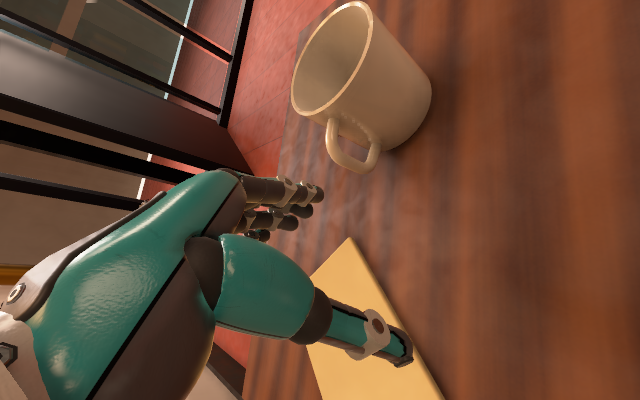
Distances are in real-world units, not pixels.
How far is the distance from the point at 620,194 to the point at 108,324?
0.232m

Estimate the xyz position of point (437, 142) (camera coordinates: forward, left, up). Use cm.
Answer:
(24.2, -10.8, 5.3)

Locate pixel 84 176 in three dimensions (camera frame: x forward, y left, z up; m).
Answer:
(4.839, 4.318, 0.431)

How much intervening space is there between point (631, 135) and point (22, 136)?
84.24 inches

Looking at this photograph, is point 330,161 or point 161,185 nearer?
point 330,161

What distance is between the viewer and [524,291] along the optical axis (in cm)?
17.2

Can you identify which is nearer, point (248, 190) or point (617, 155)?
point (248, 190)

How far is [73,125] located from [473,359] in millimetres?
1445

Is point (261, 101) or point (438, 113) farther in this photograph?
point (261, 101)

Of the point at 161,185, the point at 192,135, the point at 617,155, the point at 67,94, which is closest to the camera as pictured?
the point at 617,155

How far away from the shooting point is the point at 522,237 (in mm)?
179

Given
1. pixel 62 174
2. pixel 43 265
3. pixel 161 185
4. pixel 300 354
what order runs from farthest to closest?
1. pixel 62 174
2. pixel 161 185
3. pixel 300 354
4. pixel 43 265

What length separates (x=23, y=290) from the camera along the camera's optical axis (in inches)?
1.57

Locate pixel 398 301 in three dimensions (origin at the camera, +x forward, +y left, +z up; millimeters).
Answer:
(234, -70, -90)

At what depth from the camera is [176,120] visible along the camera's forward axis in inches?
65.02

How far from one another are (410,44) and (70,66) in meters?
2.008

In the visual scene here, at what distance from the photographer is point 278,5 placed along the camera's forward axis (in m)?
1.919

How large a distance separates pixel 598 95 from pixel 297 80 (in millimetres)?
228

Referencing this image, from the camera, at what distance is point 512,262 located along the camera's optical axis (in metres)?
0.180

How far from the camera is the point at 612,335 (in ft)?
0.463

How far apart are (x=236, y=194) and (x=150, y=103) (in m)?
2.000

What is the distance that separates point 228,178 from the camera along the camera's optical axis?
81mm

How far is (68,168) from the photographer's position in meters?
4.705
